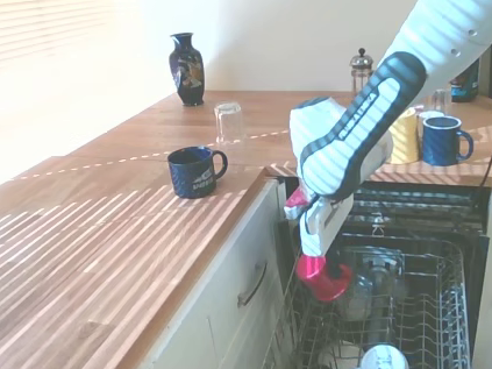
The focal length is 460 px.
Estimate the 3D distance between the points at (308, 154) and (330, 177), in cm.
5.1
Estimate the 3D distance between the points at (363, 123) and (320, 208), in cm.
23.0
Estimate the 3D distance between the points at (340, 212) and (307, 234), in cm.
11.6
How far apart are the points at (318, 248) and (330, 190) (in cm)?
15.3
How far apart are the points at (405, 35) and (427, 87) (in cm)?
7.5
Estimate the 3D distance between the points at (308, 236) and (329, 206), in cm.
7.5
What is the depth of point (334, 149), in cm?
66.8
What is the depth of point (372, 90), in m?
0.617
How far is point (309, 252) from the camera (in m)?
0.803
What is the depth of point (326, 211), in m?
0.822
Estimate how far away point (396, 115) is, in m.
0.615
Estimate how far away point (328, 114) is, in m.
0.775
